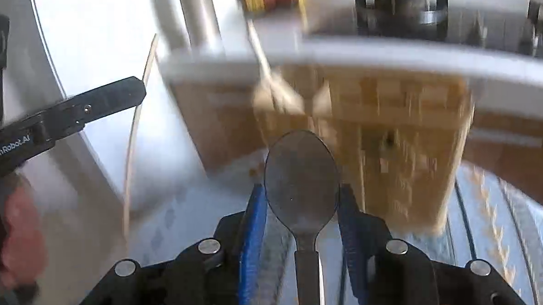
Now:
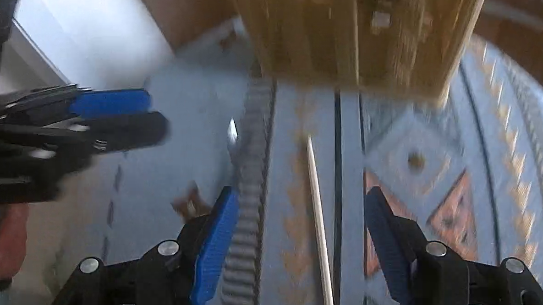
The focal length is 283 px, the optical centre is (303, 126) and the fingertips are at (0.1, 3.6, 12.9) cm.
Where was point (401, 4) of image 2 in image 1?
[396, 154]
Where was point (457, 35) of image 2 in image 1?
[444, 175]
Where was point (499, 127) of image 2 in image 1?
[492, 245]
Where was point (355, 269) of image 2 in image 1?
out of view
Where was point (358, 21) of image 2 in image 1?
[363, 168]
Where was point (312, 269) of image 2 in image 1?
out of view
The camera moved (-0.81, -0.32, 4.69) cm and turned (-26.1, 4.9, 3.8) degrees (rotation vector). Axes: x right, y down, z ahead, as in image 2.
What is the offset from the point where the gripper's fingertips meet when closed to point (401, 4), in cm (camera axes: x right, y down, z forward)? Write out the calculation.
Match in image 1: (396, 154)
Lens distortion: too large to triangulate
Depth ~ 15.7 cm
Right of the camera ~ 6.1 cm
Down from the camera ~ -7.6 cm
From the fingertips = (right, down, depth) - fingertips = (6.1, -7.6, 15.7) - (0.1, 3.6, 12.9) = (6.0, -11.2, 2.8) cm
Would closing now pinch that exact spot? no
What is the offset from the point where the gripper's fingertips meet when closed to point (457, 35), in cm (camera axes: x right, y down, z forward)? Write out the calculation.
Match in image 1: (444, 175)
Lens distortion: too large to triangulate
Depth ~ 16.4 cm
Right of the camera ~ 10.4 cm
Down from the camera ~ -6.1 cm
From the fingertips = (right, down, depth) - fingertips = (10.4, -6.1, 16.4) - (0.1, 3.6, 12.9) = (10.3, -9.7, 3.5) cm
Would closing now pinch that exact spot? no
